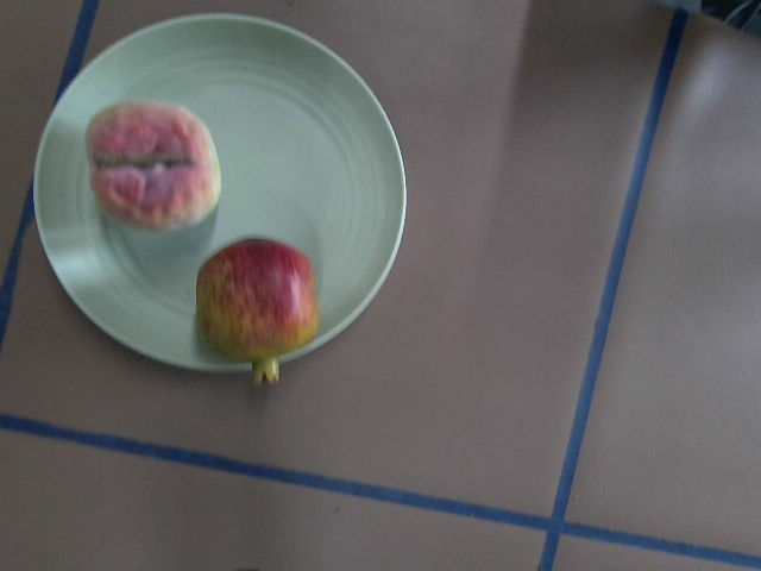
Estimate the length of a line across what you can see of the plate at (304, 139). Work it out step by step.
Actual size ~ 23.1 cm
Edges: (39, 230), (399, 152)
Apparent size = sqrt((399 - 39)**2 + (230 - 152)**2) = 368 px
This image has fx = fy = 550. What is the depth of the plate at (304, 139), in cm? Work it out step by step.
Depth = focal length * actual size / apparent size = 550 * 23.1 / 368 = 34.5 cm
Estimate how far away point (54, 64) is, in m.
0.360
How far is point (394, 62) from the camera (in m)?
0.387
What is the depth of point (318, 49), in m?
0.355
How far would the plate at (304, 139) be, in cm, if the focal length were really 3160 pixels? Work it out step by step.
Depth = focal length * actual size / apparent size = 3160 * 23.1 / 368 = 198.4 cm
